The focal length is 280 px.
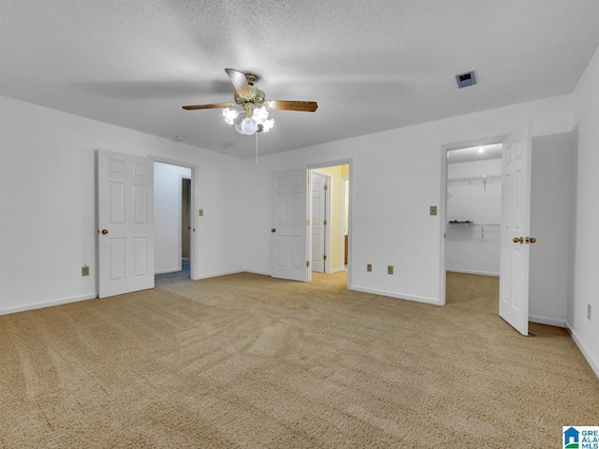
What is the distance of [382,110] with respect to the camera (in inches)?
135

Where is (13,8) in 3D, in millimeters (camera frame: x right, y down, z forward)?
(-1814, -1366, 1707)

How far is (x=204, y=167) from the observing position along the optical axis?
5105mm

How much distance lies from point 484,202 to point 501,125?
11.4ft

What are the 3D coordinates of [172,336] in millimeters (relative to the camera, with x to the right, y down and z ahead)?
(-1154, 1016, 2520)

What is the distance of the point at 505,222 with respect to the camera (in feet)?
10.5

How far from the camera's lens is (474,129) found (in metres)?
3.53

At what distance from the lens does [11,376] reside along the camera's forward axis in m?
1.79

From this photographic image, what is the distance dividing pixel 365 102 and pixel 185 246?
20.2ft

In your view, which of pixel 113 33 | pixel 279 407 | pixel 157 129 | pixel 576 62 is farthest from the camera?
pixel 157 129

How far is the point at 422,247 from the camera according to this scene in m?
3.87

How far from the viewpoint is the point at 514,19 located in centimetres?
192

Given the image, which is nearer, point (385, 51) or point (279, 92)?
point (385, 51)

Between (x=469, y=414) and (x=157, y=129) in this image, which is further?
(x=157, y=129)

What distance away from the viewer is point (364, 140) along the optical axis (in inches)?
172

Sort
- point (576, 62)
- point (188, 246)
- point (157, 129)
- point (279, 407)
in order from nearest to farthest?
point (279, 407) → point (576, 62) → point (157, 129) → point (188, 246)

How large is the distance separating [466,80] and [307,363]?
2846 millimetres

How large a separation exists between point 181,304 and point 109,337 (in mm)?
1085

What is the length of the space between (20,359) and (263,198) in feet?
13.8

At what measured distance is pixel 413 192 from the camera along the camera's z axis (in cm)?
393

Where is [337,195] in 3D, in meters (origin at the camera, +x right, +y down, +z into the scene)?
(0.82, -0.63, 6.22)

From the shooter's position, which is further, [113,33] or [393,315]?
[393,315]

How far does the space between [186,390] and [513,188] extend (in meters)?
3.46
